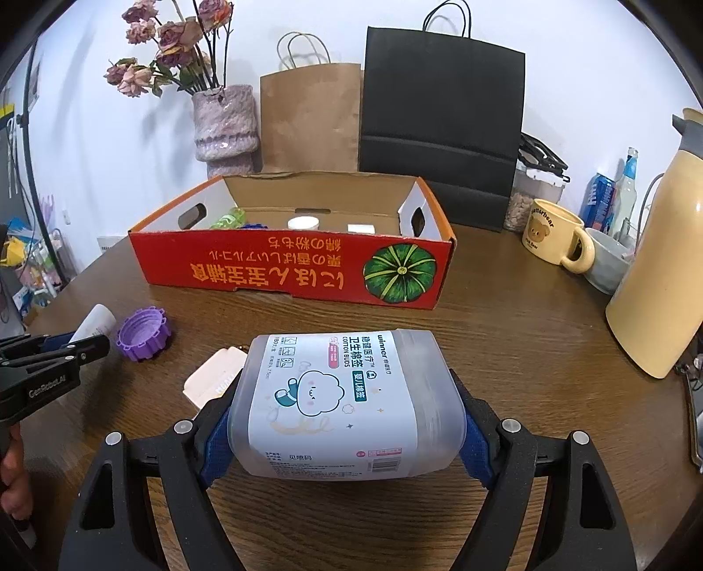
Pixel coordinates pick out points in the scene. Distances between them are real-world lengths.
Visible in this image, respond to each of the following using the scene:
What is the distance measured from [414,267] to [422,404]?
0.461ft

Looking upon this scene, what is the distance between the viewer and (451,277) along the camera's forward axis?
280 millimetres

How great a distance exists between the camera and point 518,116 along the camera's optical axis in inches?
10.86

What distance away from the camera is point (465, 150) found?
1.113 feet

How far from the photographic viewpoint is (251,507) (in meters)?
0.10

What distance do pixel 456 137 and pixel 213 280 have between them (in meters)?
0.38

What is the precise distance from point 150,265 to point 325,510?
0.933 ft

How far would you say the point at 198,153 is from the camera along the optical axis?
40.8 cm

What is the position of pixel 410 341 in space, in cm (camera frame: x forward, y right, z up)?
(10.7, 2.5, -1.8)

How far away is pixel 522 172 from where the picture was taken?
33.2cm

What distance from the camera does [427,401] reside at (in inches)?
3.31

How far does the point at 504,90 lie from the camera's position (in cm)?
25.9

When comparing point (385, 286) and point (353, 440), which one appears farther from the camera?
point (385, 286)

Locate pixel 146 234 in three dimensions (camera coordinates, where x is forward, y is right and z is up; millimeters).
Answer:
(211, -203, 64)

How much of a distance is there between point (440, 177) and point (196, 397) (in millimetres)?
416

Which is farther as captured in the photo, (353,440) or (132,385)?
(132,385)

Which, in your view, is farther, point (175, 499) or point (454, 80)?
point (454, 80)
